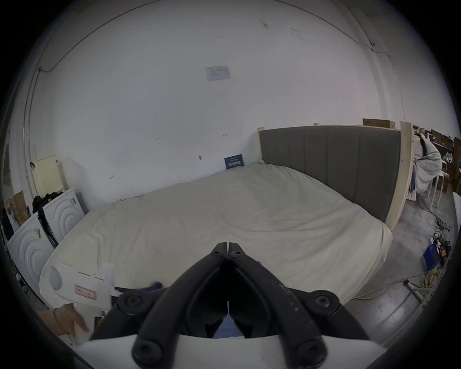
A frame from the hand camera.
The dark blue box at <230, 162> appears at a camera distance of fifty-two inches.
